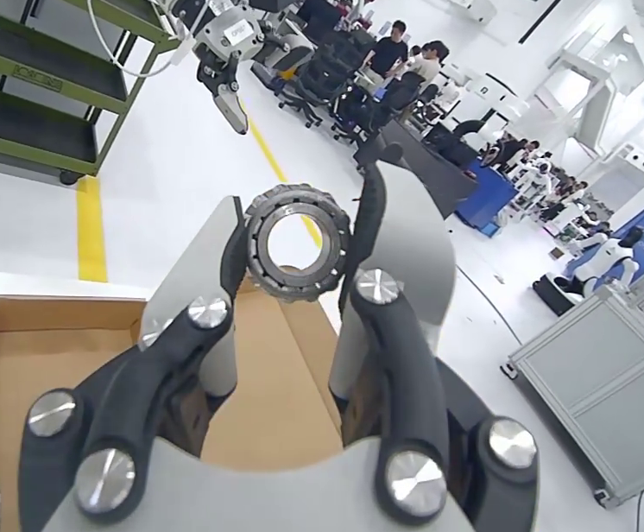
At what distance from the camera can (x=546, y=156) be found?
5711 millimetres

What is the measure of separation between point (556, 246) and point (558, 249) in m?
0.337

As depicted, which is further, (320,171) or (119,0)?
(320,171)

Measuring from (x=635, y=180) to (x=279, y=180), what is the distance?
18.268 feet

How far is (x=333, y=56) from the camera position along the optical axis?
3458mm

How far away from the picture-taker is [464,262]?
11.828ft

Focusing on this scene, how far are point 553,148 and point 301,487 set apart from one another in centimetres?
685.5

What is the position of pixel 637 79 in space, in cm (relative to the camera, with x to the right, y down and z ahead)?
(479.3, -276.8, 605.8)

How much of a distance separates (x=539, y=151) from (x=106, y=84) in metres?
5.880

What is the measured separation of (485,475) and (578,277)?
189.70 inches

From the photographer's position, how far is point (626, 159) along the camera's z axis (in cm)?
589.0

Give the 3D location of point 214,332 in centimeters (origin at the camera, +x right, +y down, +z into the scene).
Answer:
(-2.2, 1.3, 8.6)

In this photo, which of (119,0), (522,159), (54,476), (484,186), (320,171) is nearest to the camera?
(54,476)

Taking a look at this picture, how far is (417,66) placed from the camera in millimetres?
3406

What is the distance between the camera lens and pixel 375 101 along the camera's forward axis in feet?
12.482

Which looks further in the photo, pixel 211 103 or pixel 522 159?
pixel 522 159

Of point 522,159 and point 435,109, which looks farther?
point 522,159

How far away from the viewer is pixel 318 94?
12.017 feet

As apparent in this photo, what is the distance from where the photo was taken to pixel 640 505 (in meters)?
2.552

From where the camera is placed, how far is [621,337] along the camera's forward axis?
233.3 cm

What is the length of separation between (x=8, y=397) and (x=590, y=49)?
7.443 m

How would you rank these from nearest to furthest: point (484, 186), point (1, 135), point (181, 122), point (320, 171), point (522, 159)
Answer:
1. point (1, 135)
2. point (181, 122)
3. point (320, 171)
4. point (484, 186)
5. point (522, 159)

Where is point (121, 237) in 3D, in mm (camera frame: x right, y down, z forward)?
(-772, -103, 1516)
